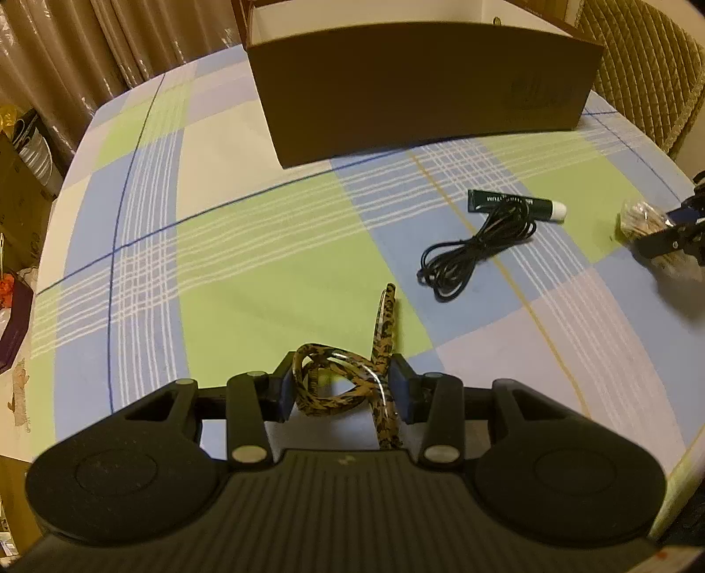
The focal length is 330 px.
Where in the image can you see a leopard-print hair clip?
[352, 374]

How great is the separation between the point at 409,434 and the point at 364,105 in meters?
0.235

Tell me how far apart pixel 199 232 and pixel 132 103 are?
40.3cm

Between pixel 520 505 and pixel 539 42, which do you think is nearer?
pixel 520 505

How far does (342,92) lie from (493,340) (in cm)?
20.5

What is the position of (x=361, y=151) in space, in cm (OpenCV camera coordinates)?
(1.3, -11.7, 28.2)

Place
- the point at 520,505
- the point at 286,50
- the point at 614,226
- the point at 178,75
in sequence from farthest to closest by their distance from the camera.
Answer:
the point at 178,75 → the point at 614,226 → the point at 286,50 → the point at 520,505

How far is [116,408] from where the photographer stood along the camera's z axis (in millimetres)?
177

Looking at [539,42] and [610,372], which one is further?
[539,42]

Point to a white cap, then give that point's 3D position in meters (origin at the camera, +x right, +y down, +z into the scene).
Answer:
(559,211), at (0.165, -0.054, 0.213)

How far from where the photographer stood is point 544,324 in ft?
0.599

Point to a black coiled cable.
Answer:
(471,251)

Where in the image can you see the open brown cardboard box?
(423, 88)

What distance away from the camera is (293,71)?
19.8cm

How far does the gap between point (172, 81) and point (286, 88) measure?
404 millimetres

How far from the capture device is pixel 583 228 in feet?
0.718

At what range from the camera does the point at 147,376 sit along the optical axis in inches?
7.43

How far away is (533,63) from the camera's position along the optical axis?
0.210 m

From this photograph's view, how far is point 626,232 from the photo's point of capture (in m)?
0.200

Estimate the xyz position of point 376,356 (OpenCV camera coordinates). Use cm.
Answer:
(1.4, 3.5, 15.1)

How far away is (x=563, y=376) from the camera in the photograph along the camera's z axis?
0.536 ft
